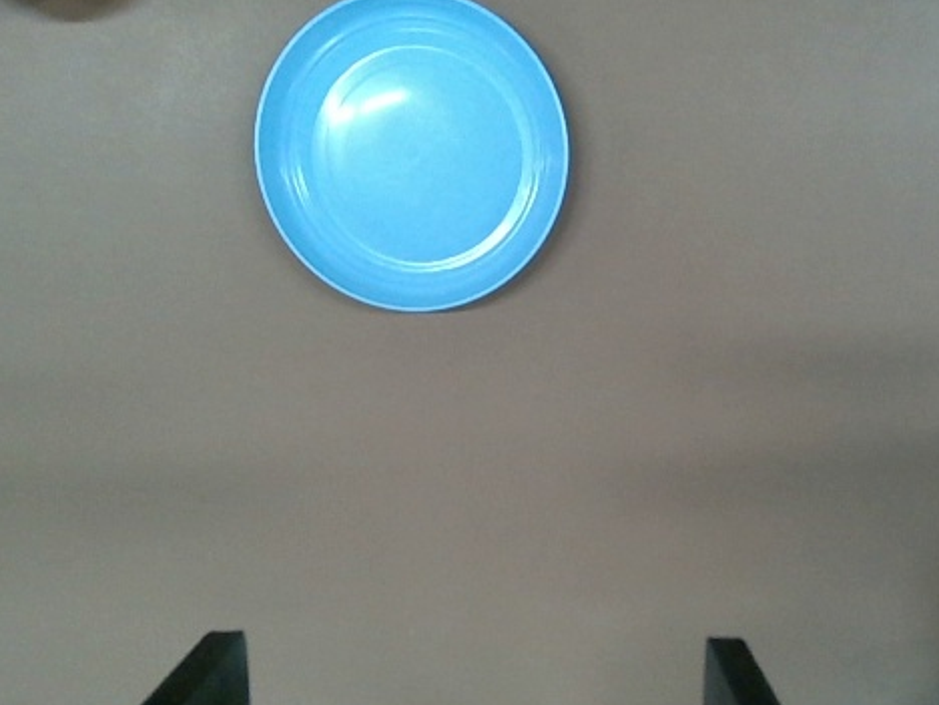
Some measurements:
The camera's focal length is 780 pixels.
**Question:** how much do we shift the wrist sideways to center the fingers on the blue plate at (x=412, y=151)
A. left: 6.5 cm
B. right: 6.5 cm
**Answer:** A

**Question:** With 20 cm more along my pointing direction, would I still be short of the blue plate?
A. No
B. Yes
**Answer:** B

